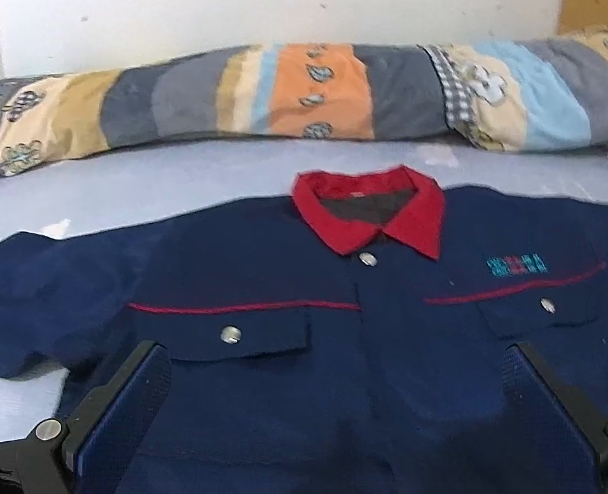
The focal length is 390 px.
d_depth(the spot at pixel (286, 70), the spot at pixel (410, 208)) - 8.1 in
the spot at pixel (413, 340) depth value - 11.5 in
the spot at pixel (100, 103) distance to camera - 23.8 in
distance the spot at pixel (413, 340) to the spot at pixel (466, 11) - 44.5 in
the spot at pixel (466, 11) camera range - 38.3 in
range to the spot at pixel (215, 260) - 14.8 in
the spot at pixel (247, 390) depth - 10.5 in
